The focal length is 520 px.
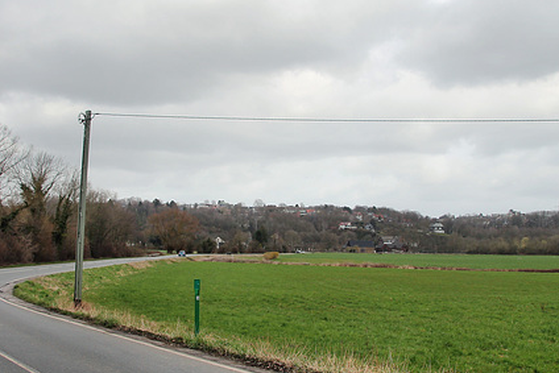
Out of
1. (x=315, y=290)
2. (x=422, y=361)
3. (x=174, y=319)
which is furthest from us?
(x=315, y=290)

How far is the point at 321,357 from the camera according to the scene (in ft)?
33.4

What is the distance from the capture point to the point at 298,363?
30.8ft

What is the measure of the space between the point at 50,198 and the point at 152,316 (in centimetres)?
5573

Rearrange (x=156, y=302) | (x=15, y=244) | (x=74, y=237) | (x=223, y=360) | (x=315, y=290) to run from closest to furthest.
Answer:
1. (x=223, y=360)
2. (x=156, y=302)
3. (x=315, y=290)
4. (x=15, y=244)
5. (x=74, y=237)

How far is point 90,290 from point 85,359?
24.0 m

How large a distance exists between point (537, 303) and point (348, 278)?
21889 mm

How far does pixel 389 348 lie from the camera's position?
15002 millimetres

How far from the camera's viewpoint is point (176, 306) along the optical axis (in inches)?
1000

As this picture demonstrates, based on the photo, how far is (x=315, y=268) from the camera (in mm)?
69408

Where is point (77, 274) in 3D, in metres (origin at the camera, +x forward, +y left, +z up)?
(18.54, 7.35, -3.22)

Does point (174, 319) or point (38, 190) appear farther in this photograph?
point (38, 190)

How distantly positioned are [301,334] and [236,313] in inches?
258

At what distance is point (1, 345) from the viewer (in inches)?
422

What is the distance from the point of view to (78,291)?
60.9ft

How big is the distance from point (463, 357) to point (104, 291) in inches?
939

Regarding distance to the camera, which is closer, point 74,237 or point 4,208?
point 4,208

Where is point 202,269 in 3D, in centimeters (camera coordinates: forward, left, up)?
(5868, 882, -951)

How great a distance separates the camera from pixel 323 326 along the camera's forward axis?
784 inches

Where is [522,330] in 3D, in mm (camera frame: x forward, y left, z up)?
(19544, -9040, -5369)

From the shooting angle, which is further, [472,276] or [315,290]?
[472,276]

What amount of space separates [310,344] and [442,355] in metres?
3.72

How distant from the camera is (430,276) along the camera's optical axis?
180 ft
